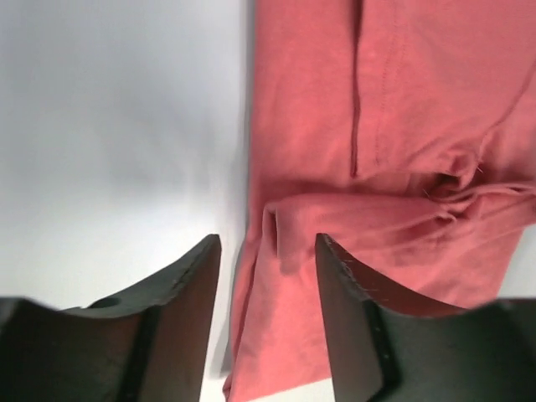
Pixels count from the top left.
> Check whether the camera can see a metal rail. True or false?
False.
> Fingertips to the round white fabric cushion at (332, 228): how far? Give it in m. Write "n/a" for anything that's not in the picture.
n/a
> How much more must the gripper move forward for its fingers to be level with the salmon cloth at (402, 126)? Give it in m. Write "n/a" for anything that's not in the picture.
0.075
